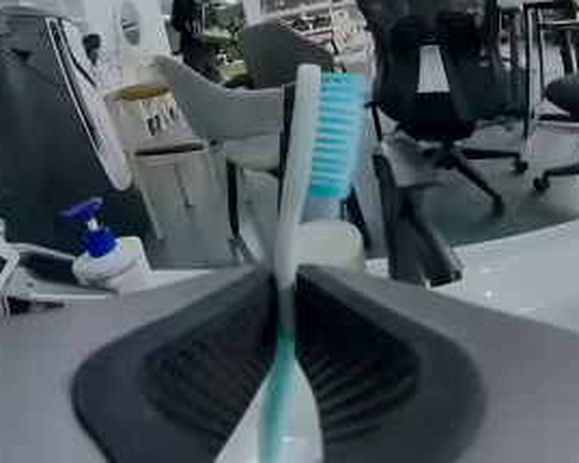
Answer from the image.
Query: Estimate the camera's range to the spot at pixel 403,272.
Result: The spot at pixel 403,272 sits about 31.9 cm away.
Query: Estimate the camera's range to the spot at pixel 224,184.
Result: The spot at pixel 224,184 sits about 130.7 cm away.
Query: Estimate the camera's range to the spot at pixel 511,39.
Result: The spot at pixel 511,39 sits about 93.8 cm away.
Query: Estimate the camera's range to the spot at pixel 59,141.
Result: The spot at pixel 59,141 sits about 93.8 cm away.
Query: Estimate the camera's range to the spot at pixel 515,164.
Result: The spot at pixel 515,164 sits about 130.4 cm away.
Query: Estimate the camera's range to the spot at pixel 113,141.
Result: The spot at pixel 113,141 sits about 125.1 cm away.
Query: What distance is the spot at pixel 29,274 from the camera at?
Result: About 26.5 cm.
